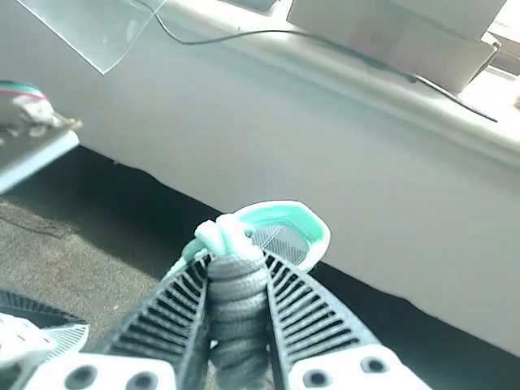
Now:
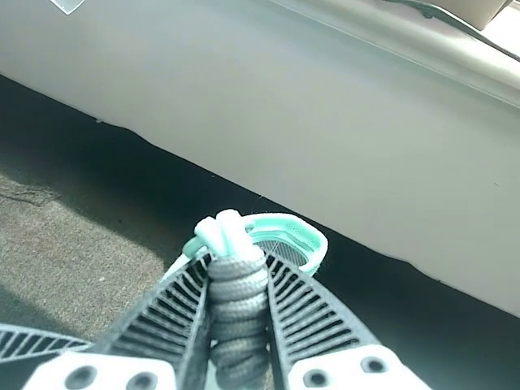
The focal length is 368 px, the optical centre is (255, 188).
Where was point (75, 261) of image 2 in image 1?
[91, 290]
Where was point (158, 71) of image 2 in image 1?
[176, 120]
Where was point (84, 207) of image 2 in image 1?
[100, 240]
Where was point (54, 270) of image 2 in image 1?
[72, 298]
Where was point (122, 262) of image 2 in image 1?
[135, 292]
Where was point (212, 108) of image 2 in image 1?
[222, 153]
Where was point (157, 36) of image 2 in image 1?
[177, 90]
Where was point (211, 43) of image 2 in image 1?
[225, 97]
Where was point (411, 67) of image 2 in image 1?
[398, 122]
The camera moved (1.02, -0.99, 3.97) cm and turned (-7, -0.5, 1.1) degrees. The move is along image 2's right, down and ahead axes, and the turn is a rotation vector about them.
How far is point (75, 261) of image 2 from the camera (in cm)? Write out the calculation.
In image 1: (91, 290)
Lens distortion: small
Without the rotation = (91, 290) rotated by (7, 0.5, -1.1) degrees = (101, 246)
Disparity in x = 101 - 75 = 26 px
Pixels from centre = 101 - 255 = -154 px
Depth = (focal length * move right - pixels from centre * move ahead) / disparity = (368 * 1.02 - (-154) * 3.97) / 26 = (375.36 - (-611.38)) / 26 = 986.74 / 26 = 38.0 cm
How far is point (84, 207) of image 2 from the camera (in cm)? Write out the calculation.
In image 1: (100, 240)
Lens distortion: small
Without the rotation = (100, 240) rotated by (7, 0.5, -1.1) degrees = (106, 197)
Disparity in x = 106 - 84 = 22 px
Pixels from centre = 106 - 255 = -149 px
Depth = (focal length * move right - pixels from centre * move ahead) / disparity = (368 * 1.02 - (-149) * 3.97) / 22 = (375.36 - (-591.53)) / 22 = 966.89 / 22 = 43.9 cm
